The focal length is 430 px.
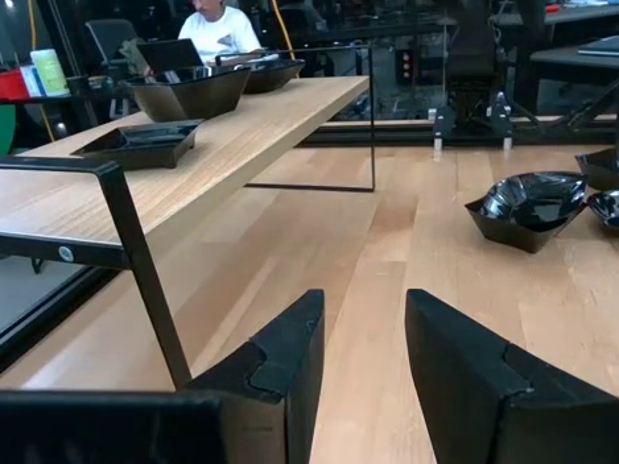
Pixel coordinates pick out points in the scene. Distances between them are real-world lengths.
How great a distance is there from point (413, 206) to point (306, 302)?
0.436 metres

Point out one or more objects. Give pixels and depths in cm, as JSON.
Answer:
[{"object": "table", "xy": [285, 116], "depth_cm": 35.7}]

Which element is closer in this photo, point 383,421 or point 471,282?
point 383,421

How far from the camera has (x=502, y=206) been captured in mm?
412

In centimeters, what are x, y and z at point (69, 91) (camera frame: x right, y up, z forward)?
(-126.8, 74.4, 230.8)

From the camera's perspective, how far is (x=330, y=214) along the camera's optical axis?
517 mm

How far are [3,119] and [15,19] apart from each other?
653 mm

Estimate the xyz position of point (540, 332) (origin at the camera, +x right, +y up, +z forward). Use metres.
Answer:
(0.165, -0.072, 0.297)

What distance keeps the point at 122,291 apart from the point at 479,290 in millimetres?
327

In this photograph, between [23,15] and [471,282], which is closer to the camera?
[471,282]

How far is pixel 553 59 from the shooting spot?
3.382 ft

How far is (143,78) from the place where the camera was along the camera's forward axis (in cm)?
36.4

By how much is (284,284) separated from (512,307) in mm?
193

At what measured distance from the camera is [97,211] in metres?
0.207

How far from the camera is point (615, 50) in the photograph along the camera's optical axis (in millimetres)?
920

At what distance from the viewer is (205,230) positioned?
519 mm

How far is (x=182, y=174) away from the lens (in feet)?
0.809
